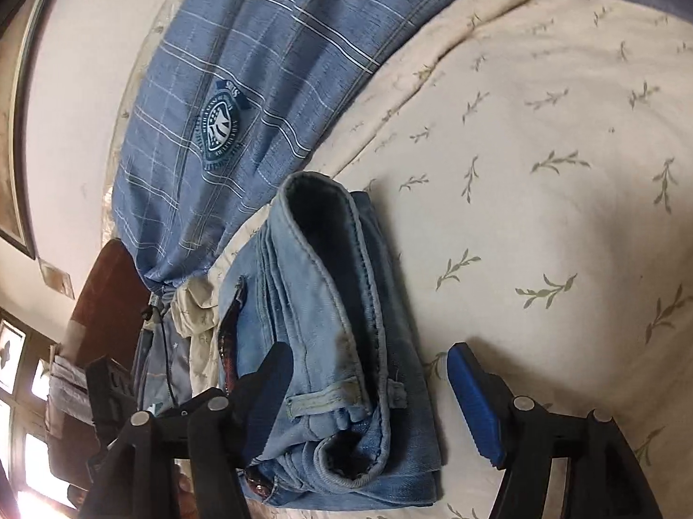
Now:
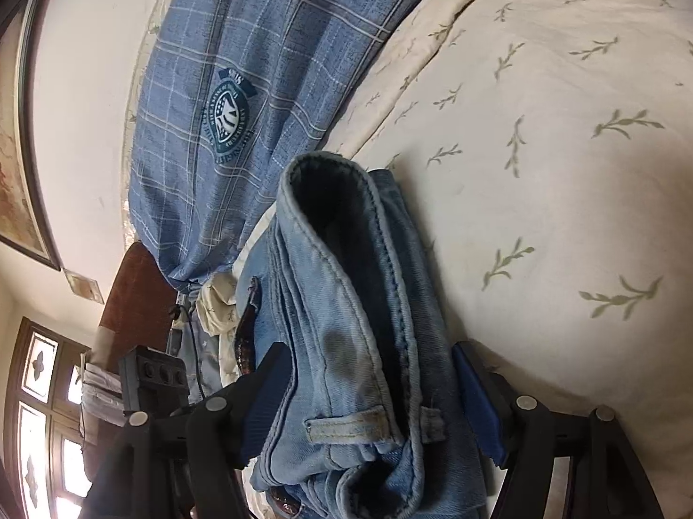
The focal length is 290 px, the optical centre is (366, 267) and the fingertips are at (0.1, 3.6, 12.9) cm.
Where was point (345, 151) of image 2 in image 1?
[327, 171]
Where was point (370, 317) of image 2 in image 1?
[347, 309]
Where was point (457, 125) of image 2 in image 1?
[427, 158]
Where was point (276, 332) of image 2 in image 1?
[259, 325]
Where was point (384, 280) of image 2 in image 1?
[359, 282]
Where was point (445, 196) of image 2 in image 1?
[411, 217]
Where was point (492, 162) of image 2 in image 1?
[452, 190]
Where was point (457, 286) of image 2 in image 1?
[416, 288]
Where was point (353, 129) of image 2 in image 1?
[336, 152]
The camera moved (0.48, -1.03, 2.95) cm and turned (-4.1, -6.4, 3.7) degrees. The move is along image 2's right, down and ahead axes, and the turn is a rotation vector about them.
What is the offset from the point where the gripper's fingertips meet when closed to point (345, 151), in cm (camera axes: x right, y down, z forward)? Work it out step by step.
In image 1: (327, 171)
Lens distortion: small
Without the rotation = (327, 171) rotated by (4.1, 6.4, -3.7) degrees = (352, 150)
Parallax in x = 352 - 345 = 7 px, too small to triangulate
Depth ≈ 29.3 cm
Right of the camera ≈ -2.2 cm
Down from the camera ≈ -12.6 cm
From the fingertips = (right, down, depth) - fingertips = (-2.2, -12.6, 29.3) - (0.1, 3.6, 12.9) = (-2.3, -16.2, 16.4) cm
Between the fingers? no
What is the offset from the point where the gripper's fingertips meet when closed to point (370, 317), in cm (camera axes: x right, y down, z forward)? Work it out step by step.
In image 1: (347, 309)
Lens distortion: small
Without the rotation = (347, 309) rotated by (4.1, 6.4, -3.7) degrees = (382, 288)
Parallax in y = 288 - 317 = -29 px
Pixels from centre = 288 - 267 = 21 px
Depth = (focal length * move down - pixels from centre * move ahead) / parallax = (290 * (-1.03) - 21 * 2.95) / (-29) = (-298.7 - 61.95) / (-29) = -360.65 / (-29) = 12.4 cm
Right of the camera = (x - centre x) * depth / focal length = (370 - 366) * 12.4 / 290 = 0.2 cm
Down from the camera = (y - centre y) * depth / focal length = (317 - 267) * 12.4 / 290 = 2.1 cm
From the fingertips = (right, down, depth) - fingertips = (0.2, 2.1, 12.4) - (0.1, 3.6, 12.9) = (0.1, -1.5, -0.5) cm
Between the fingers? maybe
